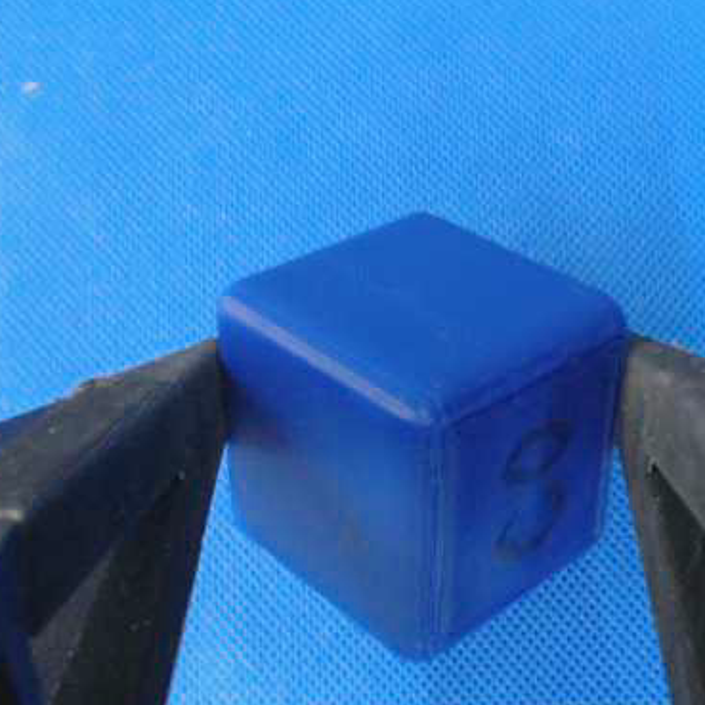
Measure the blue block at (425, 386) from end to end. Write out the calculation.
Physical size ≈ 5.5 cm
Edge pixels: (412, 217), (445, 645)
Apparent size = √((445 − 412)² + (645 − 217)²) = 429 px
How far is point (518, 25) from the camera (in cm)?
22.1
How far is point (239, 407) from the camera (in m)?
0.150
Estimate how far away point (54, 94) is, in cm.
22.2
